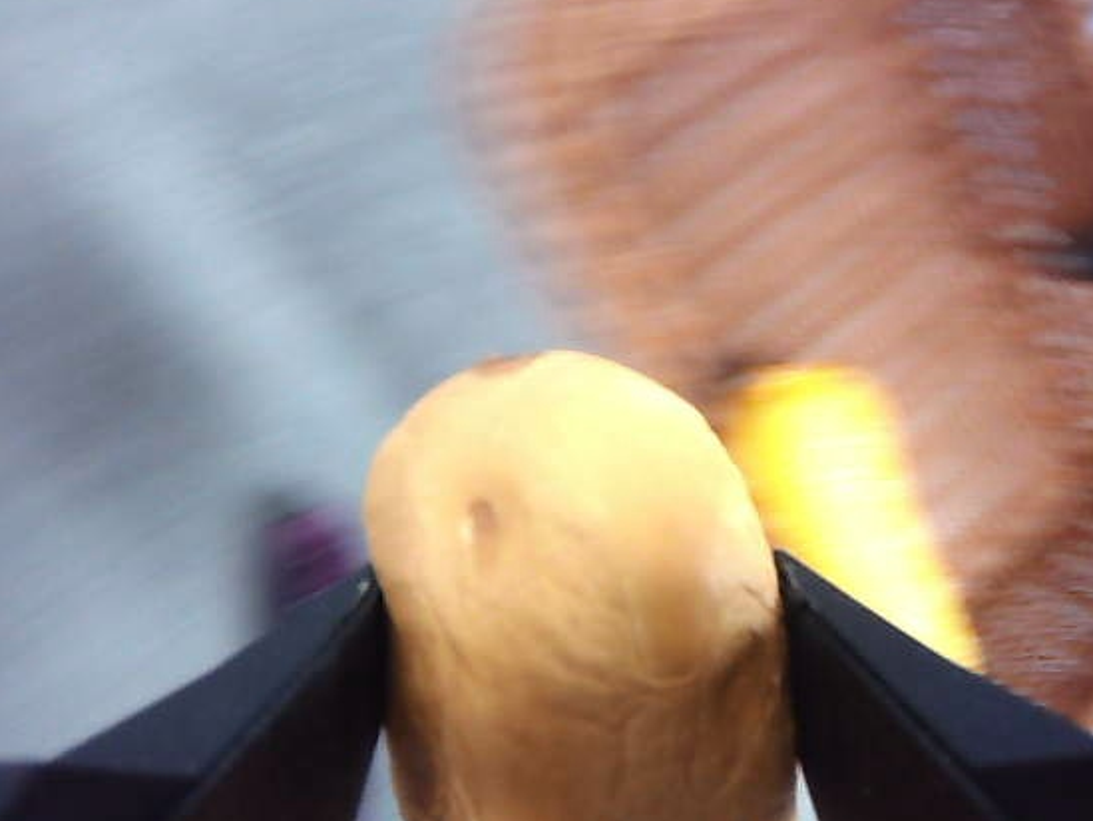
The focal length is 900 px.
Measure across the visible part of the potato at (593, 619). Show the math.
Physical size: about 4.7 cm
Opposite edges: (393, 638), (778, 603)
Size in pixels = sqrt((778 - 393)^2 + (638 - 603)^2) = 387 px
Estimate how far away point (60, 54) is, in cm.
40.2
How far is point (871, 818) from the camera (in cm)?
9.6
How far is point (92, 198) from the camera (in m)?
0.386
